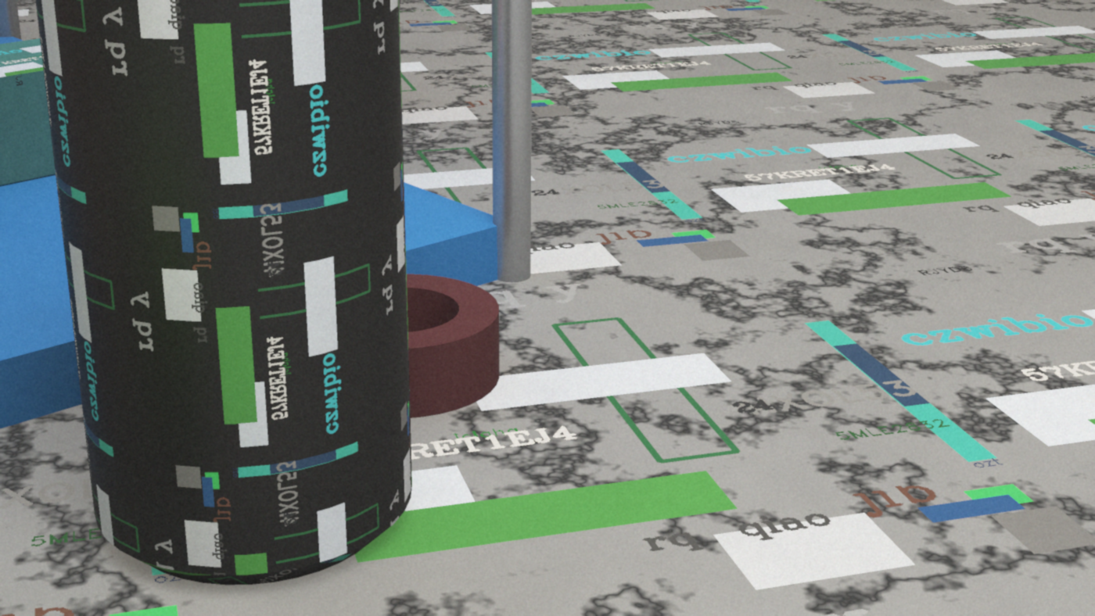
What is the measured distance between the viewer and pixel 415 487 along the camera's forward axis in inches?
13.74

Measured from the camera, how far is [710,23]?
0.86 metres

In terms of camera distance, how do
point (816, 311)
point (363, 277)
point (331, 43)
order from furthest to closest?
point (816, 311)
point (363, 277)
point (331, 43)

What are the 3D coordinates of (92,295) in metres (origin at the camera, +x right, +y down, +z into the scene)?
(-0.086, -0.002, 0.290)

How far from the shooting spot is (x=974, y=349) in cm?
42.7

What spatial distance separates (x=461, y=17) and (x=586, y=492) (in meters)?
0.56

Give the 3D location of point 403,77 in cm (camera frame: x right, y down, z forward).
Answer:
(-6.9, -11.0, 72.7)

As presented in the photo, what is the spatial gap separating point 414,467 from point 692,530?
0.225 feet

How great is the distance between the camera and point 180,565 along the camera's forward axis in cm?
30.3

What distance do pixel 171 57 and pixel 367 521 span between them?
0.340 feet

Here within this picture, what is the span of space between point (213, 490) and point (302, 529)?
0.02m

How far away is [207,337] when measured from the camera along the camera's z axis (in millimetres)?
283

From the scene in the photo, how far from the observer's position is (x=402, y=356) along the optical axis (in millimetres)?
315

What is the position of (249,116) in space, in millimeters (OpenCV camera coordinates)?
(-53, -34, 269)

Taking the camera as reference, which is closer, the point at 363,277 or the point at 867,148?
the point at 363,277

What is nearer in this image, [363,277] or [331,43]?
[331,43]

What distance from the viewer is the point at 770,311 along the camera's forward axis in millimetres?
452

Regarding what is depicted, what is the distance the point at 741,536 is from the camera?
12.98 inches

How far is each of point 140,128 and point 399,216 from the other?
5.7 centimetres

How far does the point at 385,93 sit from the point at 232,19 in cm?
3.7

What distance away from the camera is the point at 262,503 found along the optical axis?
0.30 metres

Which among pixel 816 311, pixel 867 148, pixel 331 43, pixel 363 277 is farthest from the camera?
pixel 867 148

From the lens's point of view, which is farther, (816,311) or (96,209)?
(816,311)
